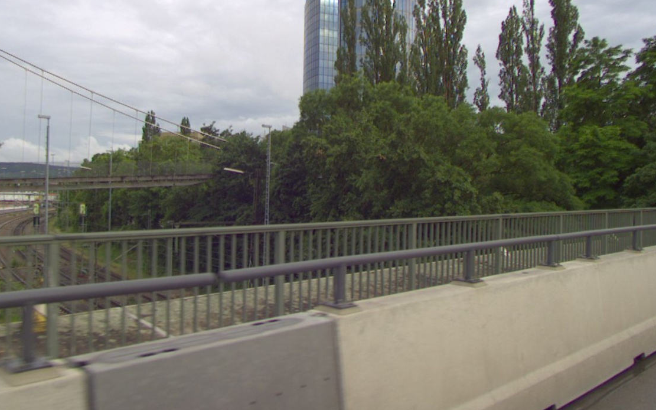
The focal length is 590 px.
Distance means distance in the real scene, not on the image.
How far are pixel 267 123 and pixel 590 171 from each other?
75.8 ft

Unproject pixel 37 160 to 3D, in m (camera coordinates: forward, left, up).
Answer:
(42.32, 22.32, 3.21)

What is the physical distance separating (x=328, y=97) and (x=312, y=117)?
157 inches

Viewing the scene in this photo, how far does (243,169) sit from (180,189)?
41.4ft

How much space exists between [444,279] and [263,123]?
3721 cm

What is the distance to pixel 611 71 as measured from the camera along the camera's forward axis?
1865 inches

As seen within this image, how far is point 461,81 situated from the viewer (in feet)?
239

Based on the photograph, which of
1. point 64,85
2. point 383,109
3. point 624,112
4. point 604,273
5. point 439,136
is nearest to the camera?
point 604,273

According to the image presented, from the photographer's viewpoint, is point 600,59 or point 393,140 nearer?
point 393,140

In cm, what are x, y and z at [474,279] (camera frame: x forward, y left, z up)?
(805, -187, -93)

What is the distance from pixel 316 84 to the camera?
44894 millimetres

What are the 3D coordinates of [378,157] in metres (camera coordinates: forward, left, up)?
(33.28, -2.67, 2.53)

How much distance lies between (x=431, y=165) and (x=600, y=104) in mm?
26712

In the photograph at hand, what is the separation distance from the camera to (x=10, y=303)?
147 ft

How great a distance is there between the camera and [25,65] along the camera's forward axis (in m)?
46.0

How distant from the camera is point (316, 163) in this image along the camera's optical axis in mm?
43879

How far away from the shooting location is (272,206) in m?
46.9

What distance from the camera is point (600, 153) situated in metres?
46.3

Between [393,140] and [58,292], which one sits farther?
[58,292]

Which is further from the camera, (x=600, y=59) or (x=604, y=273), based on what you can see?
(x=600, y=59)

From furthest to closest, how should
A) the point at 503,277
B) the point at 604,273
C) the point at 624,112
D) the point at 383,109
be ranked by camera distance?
1. the point at 624,112
2. the point at 383,109
3. the point at 503,277
4. the point at 604,273

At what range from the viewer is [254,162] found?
49.5 metres

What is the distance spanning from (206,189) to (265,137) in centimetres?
1062
